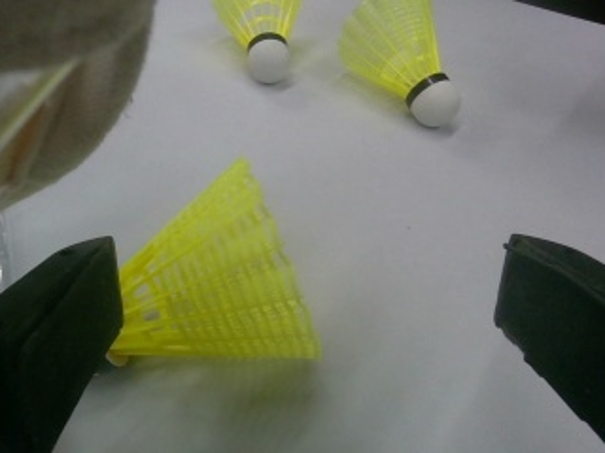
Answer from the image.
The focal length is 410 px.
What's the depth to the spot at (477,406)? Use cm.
About 14 centimetres from the camera.

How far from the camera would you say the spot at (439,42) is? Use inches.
The depth is 14 inches.

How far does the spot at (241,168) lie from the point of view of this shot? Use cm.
I'd estimate 11 centimetres.

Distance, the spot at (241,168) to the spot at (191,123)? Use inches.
It's about 5 inches.

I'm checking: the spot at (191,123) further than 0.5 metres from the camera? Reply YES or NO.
NO.

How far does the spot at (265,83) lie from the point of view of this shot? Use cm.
It's roughly 26 centimetres from the lens.

